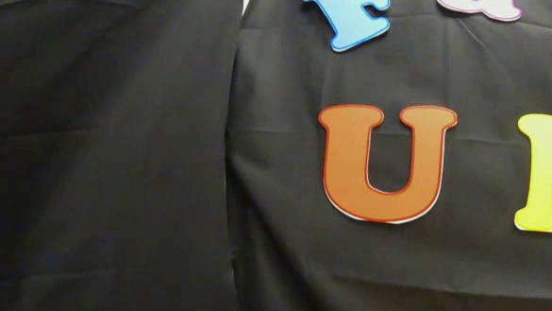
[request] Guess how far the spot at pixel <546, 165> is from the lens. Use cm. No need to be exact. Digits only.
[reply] 43
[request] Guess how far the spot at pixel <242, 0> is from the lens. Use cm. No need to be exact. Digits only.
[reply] 85
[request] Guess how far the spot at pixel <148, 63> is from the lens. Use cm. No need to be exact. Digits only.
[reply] 69
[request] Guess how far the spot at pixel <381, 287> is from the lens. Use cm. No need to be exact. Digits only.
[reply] 56
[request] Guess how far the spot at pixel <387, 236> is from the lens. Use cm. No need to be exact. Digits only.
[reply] 58
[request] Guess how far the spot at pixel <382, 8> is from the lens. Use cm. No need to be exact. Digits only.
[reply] 68
